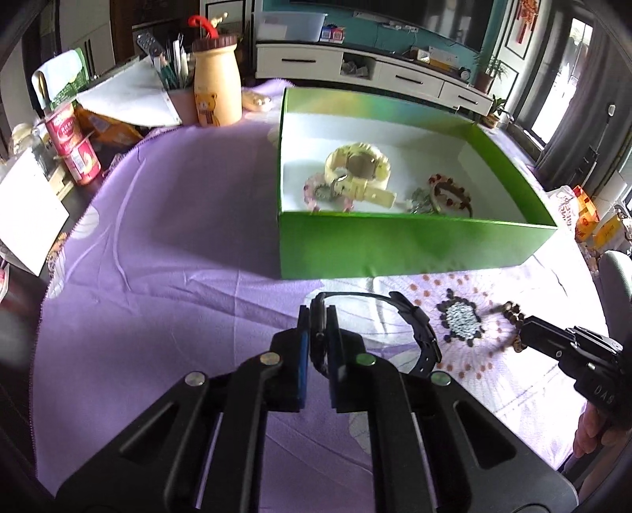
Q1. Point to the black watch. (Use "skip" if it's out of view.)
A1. (414, 327)

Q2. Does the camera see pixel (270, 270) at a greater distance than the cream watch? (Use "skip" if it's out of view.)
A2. No

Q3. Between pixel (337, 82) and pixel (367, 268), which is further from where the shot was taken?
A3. Pixel (337, 82) is the more distant one.

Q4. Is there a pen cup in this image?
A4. Yes

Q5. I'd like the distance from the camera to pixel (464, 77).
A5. I'd say 142.9 cm.

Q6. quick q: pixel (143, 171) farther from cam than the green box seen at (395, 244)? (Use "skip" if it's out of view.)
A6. Yes

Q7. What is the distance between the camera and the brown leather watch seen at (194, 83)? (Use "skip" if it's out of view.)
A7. skip

